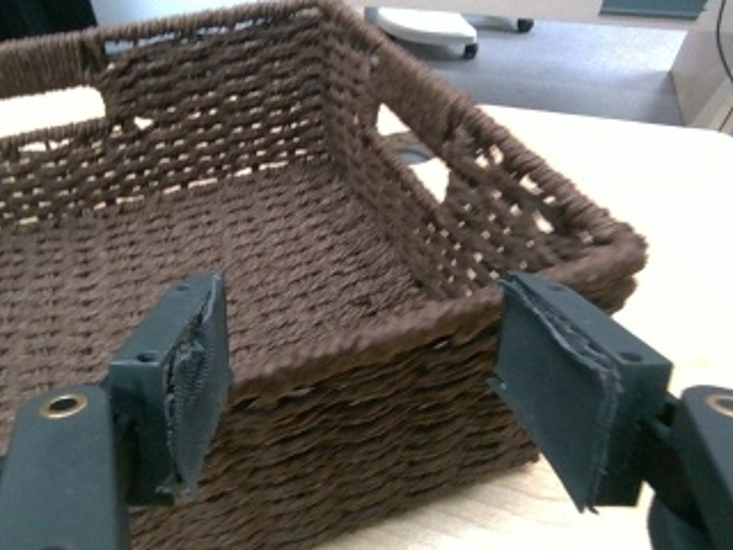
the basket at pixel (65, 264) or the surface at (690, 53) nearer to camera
the basket at pixel (65, 264)
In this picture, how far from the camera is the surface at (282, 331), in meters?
0.266 meters
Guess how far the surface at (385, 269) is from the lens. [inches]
11.8 inches
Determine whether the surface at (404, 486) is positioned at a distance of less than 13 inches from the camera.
yes
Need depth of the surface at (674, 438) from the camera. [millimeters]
68 millimeters
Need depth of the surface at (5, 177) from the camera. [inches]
11.9 inches
